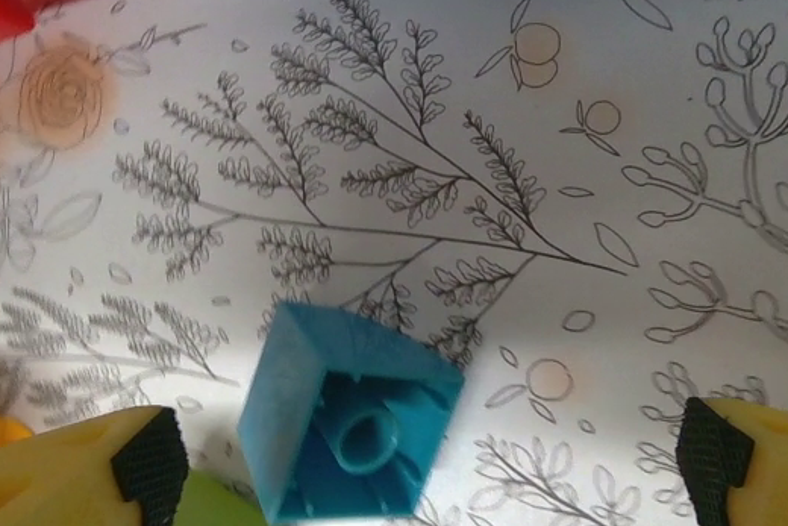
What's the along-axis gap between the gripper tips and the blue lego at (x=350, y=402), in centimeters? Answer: 1.4 centimeters.
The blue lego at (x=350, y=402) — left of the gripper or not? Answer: Yes.
